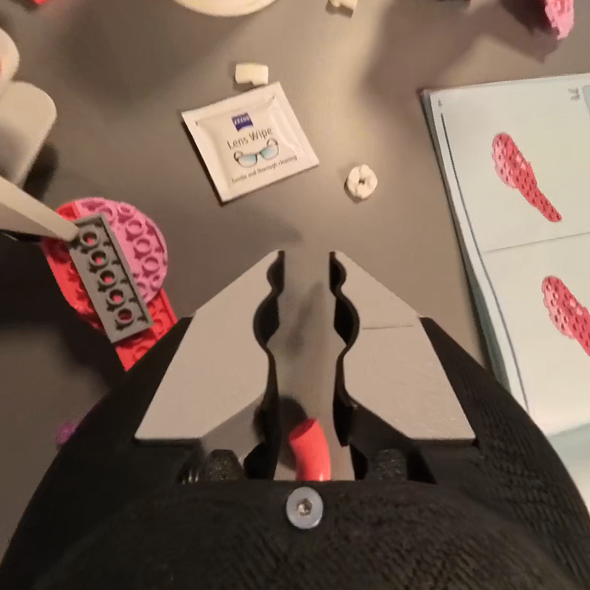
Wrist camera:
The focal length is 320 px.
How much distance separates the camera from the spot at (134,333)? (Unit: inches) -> I'd estimate 5.3 inches.
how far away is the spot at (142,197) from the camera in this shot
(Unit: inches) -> It's 6.4 inches away.
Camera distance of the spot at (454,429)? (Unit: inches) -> Approximately 2.6 inches.
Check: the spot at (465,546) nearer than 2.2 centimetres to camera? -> nope
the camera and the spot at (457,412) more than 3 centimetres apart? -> yep
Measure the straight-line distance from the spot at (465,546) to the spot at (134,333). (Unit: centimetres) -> 12.6 centimetres or so.
